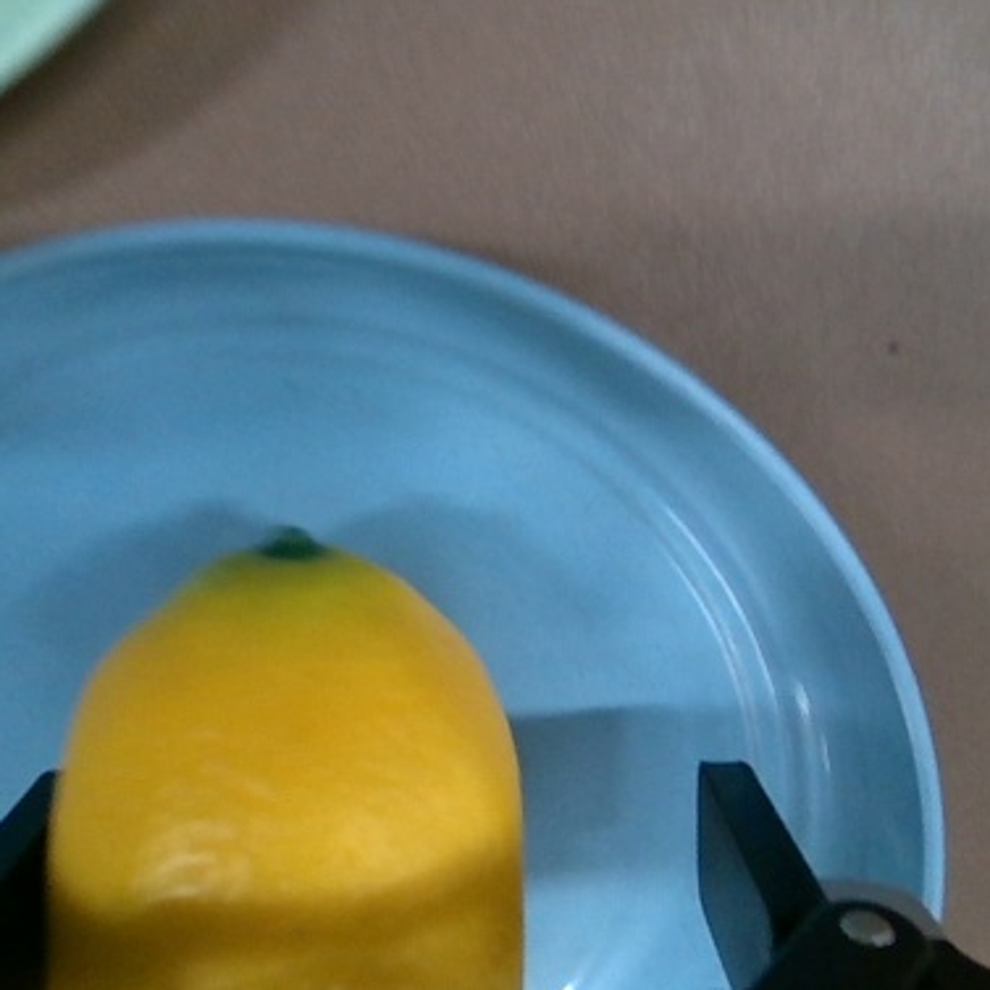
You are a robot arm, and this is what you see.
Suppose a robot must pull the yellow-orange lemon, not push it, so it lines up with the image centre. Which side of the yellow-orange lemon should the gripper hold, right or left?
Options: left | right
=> right
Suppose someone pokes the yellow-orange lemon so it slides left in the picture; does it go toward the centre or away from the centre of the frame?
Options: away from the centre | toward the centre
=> away from the centre
